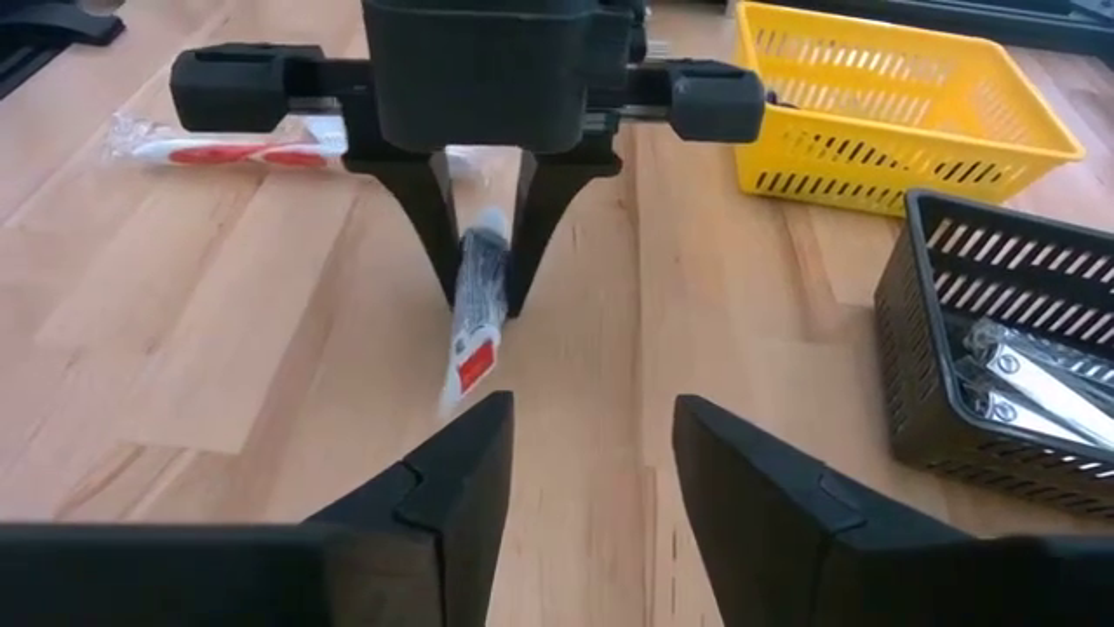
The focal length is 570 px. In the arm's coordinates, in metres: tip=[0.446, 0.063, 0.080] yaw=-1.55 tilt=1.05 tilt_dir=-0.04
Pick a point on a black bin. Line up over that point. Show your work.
Black bin: pixel (987, 262)
Going straight down, the gripper lands at: (559, 560)
Error right in the image ≈ 0.180 m
Error up in the image ≈ 0.114 m
Image right, in the arm's axes = (cos(yaw), sin(yaw)) = (cos(-1.55), sin(-1.55)) = (0.021, -1.000)
Image up, in the arm's axes = (-sin(yaw), cos(yaw)) = (1.000, 0.021)
Move = error right · image right + error up · image up = 0.180 · (0.021, -1.000) + 0.114 · (1.000, 0.021) = (0.118, -0.178) m
Goal = tip + move = (0.446, 0.063) + (0.118, -0.178) = (0.564, -0.115) m
Length of the move = √(0.118² + (-0.178)²) = 0.214 m
Lined up before moving (within 0.02 m)? 0.214 ≥ 0.02, so no
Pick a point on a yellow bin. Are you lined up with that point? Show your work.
Yellow bin: pixel (923, 114)
Going straight down, the gripper lands at: (559, 560)
Error right in the image ≈ 0.228 m
Error up in the image ≈ 0.263 m
Image right, in the arm's axes = (cos(yaw), sin(yaw)) = (cos(-1.55), sin(-1.55)) = (0.021, -1.000)
Image up, in the arm's axes = (-sin(yaw), cos(yaw)) = (1.000, 0.021)
Move = error right · image right + error up · image up = 0.228 · (0.021, -1.000) + 0.263 · (1.000, 0.021) = (0.268, -0.222) m
Goal = tip + move = (0.446, 0.063) + (0.268, -0.222) = (0.714, -0.159) m
Length of the move = √(0.268² + (-0.222)²) = 0.348 m
Lined up (within 0.02 m)? 0.348 ≥ 0.02, so no
